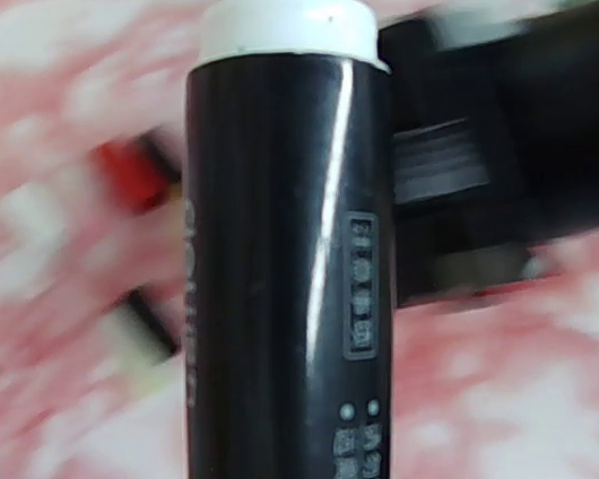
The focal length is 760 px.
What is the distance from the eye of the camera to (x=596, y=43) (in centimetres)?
15.2

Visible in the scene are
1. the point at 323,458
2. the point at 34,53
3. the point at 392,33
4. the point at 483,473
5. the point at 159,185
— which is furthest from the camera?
the point at 34,53

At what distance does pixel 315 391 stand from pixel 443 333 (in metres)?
0.329

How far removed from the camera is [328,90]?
4.9 centimetres

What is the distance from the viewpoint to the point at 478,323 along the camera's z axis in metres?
0.378

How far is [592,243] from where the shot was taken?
0.449 metres

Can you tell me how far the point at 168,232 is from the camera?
352mm

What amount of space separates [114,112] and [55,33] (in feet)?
0.234

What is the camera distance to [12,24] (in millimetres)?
404

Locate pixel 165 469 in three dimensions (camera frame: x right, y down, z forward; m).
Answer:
(-0.052, 0.088, 0.284)

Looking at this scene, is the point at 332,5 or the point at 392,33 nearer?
the point at 332,5

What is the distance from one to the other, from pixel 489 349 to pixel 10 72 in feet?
0.943

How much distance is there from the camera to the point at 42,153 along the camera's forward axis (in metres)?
0.356

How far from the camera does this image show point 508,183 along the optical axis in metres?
0.156

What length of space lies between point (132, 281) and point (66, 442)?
8.0 centimetres

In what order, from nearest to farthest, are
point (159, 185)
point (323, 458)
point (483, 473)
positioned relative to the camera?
point (323, 458) < point (483, 473) < point (159, 185)

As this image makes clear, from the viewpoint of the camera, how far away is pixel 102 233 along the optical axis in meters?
0.339

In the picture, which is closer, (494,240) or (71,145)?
(494,240)

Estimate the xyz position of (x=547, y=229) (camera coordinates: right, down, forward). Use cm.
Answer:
(5.7, -0.3, 16.9)

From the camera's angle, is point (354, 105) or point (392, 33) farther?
point (392, 33)

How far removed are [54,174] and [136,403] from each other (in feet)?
0.402

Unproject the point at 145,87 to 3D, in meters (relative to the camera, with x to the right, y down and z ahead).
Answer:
(-0.082, -0.083, 0.403)

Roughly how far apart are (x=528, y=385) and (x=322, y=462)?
343mm
